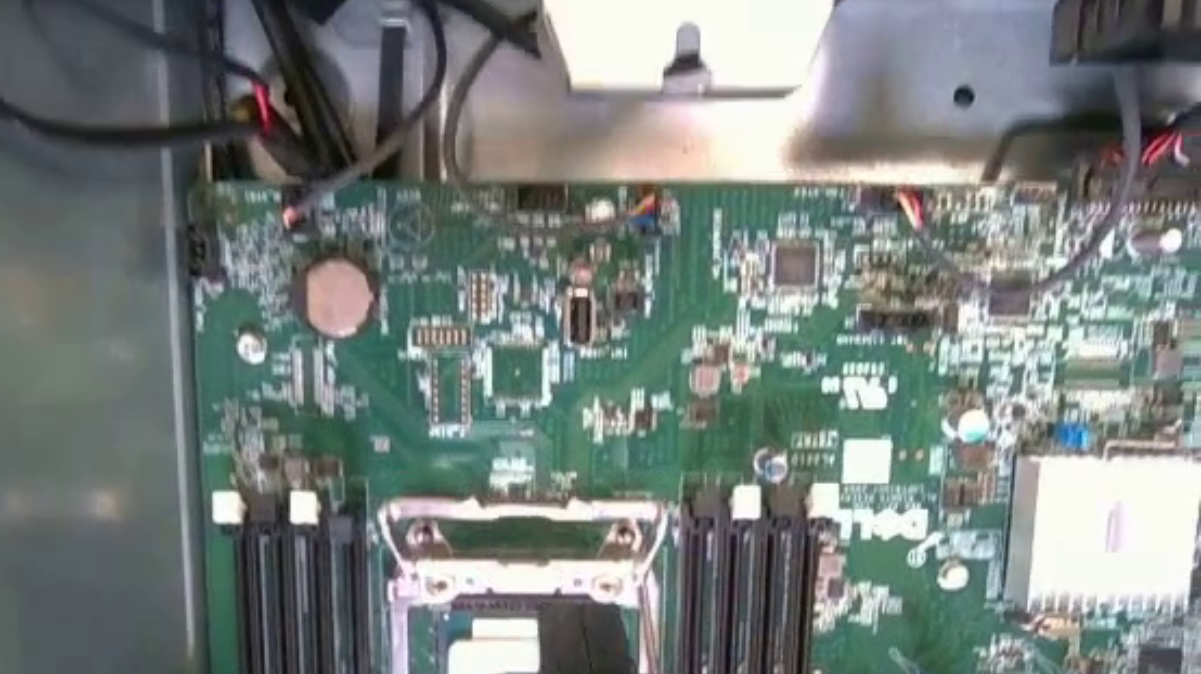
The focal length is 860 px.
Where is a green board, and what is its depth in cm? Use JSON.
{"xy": [779, 341], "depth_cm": 22.9}
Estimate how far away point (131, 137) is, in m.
0.166
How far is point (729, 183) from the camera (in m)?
0.223
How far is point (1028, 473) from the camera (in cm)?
22.5
